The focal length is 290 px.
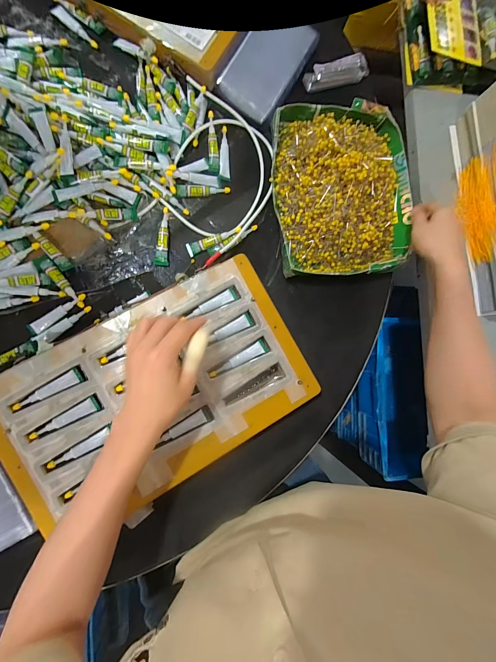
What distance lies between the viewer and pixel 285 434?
431 mm

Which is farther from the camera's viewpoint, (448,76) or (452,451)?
(448,76)

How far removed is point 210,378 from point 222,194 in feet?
0.932

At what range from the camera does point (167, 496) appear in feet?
1.304

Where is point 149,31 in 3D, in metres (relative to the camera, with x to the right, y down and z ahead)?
(-0.145, -0.440, 0.429)

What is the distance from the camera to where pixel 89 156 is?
1.316 feet

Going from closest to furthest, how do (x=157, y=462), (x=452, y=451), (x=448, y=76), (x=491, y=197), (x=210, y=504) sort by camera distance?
1. (x=452, y=451)
2. (x=157, y=462)
3. (x=210, y=504)
4. (x=491, y=197)
5. (x=448, y=76)

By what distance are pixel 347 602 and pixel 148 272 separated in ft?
1.352

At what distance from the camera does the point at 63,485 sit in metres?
0.351

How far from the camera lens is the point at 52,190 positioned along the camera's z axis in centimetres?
39.3

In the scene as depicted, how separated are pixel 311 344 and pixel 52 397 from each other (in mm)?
359

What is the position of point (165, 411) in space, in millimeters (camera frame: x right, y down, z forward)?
(-80, 78, 284)

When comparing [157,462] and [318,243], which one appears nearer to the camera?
[157,462]

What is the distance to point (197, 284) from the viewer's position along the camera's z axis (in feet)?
1.306

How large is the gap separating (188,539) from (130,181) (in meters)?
0.517

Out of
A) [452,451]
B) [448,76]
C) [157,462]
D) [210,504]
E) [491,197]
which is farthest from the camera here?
[448,76]

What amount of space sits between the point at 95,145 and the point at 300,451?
52.7cm

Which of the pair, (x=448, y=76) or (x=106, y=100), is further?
(x=448, y=76)

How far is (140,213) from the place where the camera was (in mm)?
431

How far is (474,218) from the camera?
488 millimetres

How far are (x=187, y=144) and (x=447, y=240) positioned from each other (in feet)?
1.303

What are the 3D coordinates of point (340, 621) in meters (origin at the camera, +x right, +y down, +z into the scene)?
(0.054, 0.170, 0.171)

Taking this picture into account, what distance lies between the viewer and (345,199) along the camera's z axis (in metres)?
0.440
